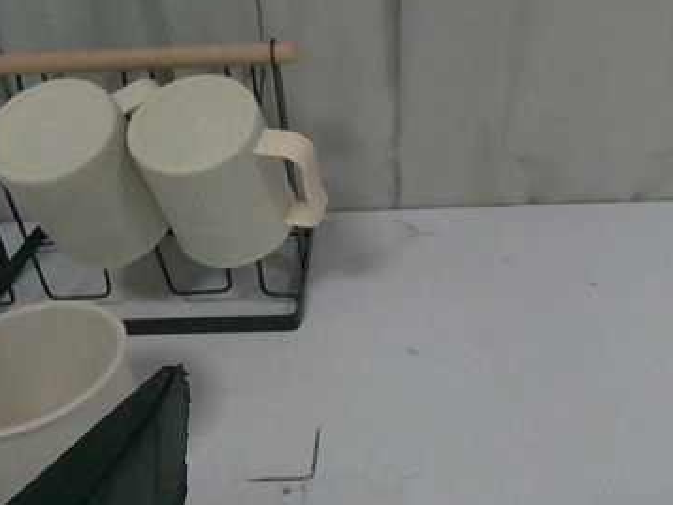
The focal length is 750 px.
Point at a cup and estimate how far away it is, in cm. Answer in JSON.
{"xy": [57, 153], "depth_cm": 41.2}
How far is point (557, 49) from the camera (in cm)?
54.3
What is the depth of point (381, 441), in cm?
42.5
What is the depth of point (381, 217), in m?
0.631
